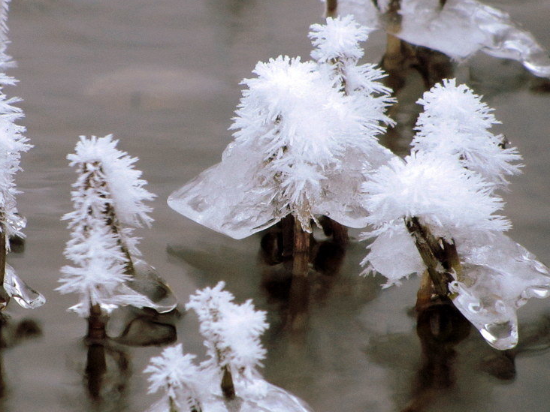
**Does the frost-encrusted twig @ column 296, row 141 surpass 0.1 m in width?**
no

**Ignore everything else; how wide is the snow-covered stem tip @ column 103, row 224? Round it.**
0.03 m

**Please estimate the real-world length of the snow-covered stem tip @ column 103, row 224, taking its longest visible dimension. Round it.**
0.05 m

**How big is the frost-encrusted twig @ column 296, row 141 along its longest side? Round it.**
0.08 m

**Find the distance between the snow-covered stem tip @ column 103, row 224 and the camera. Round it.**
0.41 m

